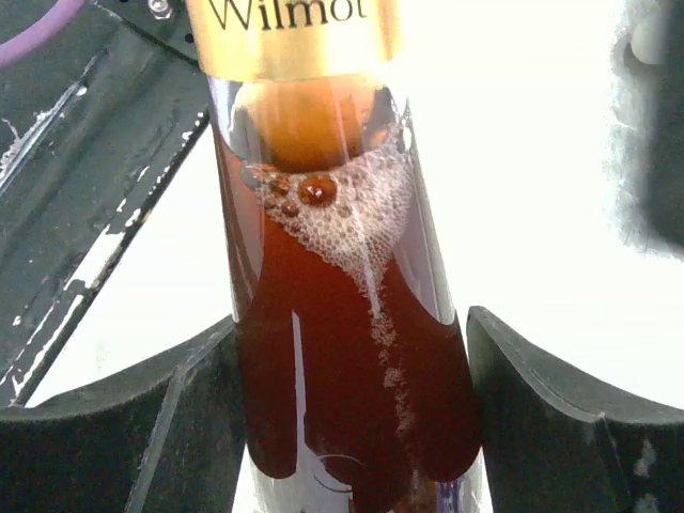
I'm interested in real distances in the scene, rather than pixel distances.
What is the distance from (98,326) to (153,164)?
91 millimetres

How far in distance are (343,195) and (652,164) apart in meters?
0.318

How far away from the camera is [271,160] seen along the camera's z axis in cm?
8.9

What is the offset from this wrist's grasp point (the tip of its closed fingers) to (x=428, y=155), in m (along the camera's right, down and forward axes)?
(0.046, -0.081, 0.137)

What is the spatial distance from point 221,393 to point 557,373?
7.1 cm

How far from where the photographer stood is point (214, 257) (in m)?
0.264

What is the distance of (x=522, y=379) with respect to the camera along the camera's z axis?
82 millimetres

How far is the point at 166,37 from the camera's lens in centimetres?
26.6

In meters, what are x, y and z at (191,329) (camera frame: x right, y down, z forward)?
(-0.080, 0.039, 0.259)

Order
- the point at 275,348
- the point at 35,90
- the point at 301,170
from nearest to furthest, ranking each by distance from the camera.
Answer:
the point at 301,170 → the point at 275,348 → the point at 35,90

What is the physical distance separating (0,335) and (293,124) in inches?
9.25

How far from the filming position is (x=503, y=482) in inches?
3.73

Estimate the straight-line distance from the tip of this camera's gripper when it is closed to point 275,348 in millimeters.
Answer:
48

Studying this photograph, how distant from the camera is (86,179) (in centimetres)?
25.7

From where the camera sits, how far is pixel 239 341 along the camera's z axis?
11.5 centimetres

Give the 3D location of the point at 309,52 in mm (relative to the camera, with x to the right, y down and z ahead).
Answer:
(-6, -36, 82)

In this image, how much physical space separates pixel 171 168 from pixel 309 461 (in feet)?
0.661

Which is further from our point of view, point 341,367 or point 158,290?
point 158,290

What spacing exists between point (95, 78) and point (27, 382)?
0.530 ft

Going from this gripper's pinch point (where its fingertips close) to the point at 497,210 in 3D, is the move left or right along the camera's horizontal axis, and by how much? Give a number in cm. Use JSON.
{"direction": "right", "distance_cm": 9.2}

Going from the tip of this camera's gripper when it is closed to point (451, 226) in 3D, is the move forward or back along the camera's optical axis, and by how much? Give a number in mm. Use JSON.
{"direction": "forward", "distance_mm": 135}

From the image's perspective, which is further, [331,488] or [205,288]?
[205,288]

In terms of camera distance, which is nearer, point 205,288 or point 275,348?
point 275,348

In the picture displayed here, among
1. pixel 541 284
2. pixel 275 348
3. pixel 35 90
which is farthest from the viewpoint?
pixel 541 284

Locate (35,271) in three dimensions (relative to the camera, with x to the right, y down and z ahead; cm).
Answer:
(-15.5, 0.8, 25.0)

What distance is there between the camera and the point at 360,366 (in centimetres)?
10.0

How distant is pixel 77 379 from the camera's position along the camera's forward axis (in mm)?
249
